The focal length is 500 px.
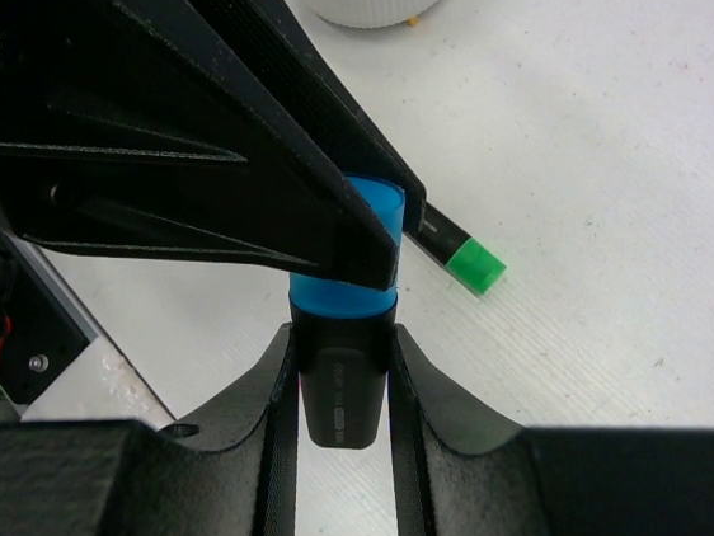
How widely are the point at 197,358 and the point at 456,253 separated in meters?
0.204

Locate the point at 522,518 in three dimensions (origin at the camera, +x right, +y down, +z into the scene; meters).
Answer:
(0.015, 0.023, 0.045)

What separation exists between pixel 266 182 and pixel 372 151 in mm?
29

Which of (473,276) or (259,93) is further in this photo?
(473,276)

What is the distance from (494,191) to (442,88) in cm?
9.0

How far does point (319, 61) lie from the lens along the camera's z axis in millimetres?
104

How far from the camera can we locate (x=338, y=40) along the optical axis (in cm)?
39.8

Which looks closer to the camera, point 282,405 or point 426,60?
point 282,405

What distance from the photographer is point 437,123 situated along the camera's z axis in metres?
0.375

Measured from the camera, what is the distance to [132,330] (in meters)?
0.382

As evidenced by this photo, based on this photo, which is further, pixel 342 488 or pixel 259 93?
pixel 342 488

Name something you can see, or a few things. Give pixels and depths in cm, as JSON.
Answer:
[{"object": "blue-ended highlighter", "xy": [343, 302], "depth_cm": 12.5}, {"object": "green-ended highlighter", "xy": [458, 250], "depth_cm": 34.0}]

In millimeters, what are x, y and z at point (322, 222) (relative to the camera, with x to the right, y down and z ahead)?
(-7, -9, 95)

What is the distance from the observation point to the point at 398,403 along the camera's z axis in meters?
0.121

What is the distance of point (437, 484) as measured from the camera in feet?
0.227

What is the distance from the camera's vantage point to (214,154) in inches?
3.48

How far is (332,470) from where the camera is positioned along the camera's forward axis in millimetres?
343

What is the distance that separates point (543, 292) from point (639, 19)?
0.218m
